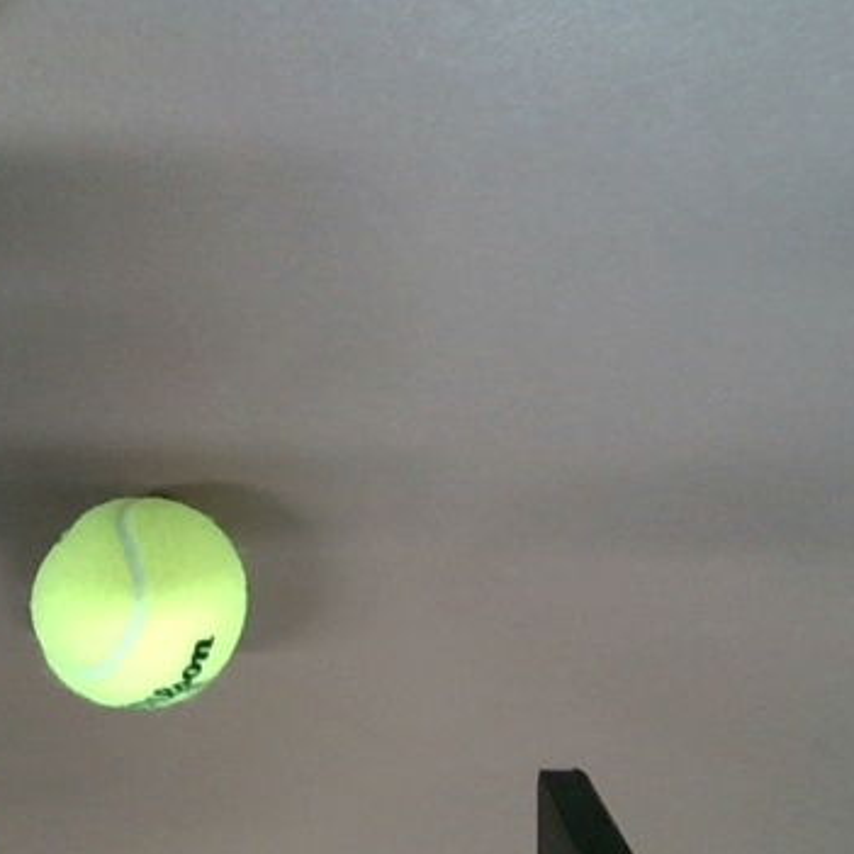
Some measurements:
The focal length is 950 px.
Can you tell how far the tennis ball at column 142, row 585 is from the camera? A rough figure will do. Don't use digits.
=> Twenty-eight centimetres
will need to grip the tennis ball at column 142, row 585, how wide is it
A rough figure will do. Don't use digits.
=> Seven centimetres
